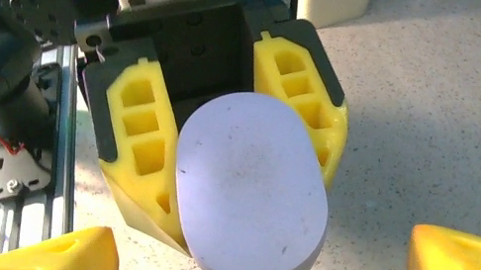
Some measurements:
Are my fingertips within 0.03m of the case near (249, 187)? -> yes
